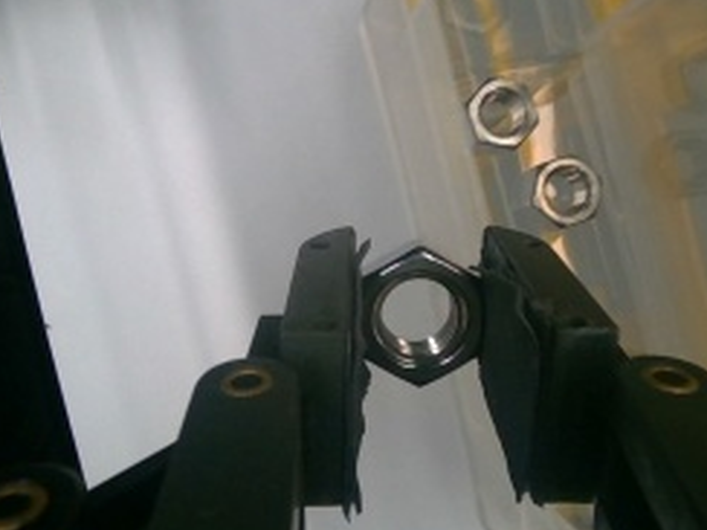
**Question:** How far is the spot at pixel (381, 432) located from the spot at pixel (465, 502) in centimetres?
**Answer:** 7.1

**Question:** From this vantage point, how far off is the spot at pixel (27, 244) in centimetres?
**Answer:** 39.0

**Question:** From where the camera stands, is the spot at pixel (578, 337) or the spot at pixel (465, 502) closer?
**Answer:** spot at pixel (578, 337)

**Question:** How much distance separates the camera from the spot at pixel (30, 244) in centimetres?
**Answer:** 39.0

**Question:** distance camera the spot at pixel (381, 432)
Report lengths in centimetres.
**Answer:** 40.8

